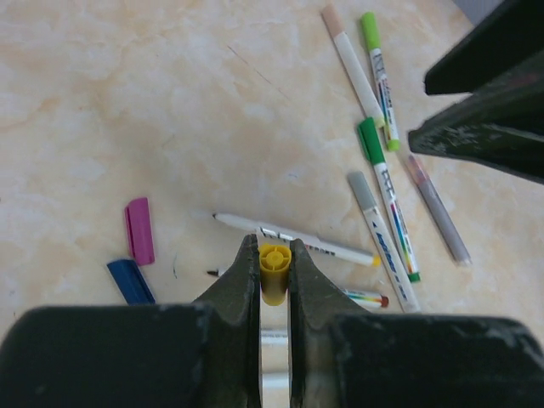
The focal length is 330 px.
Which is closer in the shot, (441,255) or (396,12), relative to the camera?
(441,255)

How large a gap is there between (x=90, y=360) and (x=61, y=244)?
0.660ft

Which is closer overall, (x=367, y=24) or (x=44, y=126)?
(x=44, y=126)

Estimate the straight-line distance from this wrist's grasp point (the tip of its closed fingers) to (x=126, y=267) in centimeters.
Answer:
10.4

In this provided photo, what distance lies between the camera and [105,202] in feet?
0.695

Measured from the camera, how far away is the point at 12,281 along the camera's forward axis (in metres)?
0.186

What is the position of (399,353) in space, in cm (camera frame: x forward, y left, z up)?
(3.1, -1.2, -1.4)

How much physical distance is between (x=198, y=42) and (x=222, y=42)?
0.063 ft

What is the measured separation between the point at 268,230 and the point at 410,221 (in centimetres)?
13.0

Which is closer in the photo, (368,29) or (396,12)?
(368,29)

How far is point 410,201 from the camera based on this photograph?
288mm

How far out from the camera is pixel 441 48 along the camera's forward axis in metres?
0.352

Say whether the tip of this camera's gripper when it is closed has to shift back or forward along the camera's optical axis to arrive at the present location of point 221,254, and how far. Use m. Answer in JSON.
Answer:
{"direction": "forward", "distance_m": 0.077}

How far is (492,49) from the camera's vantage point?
13.9 centimetres

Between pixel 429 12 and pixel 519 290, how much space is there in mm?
302

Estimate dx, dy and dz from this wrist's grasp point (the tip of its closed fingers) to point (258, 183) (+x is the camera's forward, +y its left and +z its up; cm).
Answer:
(9.9, 1.4, 3.5)

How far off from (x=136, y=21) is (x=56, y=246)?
17.4cm

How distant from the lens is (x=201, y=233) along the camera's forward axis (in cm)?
22.6

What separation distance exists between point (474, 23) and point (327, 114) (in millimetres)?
249

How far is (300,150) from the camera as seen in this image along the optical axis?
0.266m

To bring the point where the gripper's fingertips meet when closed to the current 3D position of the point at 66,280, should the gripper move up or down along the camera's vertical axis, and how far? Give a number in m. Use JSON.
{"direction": "down", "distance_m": 0.026}

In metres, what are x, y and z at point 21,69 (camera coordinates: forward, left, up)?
(0.215, 0.167, 0.089)

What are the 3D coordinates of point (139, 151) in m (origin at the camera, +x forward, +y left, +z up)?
(0.226, 0.093, 0.036)

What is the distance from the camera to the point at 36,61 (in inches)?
8.64

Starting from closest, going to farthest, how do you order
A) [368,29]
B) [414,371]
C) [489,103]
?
[414,371], [489,103], [368,29]

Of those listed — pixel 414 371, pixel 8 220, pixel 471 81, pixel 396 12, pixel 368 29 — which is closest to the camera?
pixel 414 371

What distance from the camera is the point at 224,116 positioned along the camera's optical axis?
0.253 meters
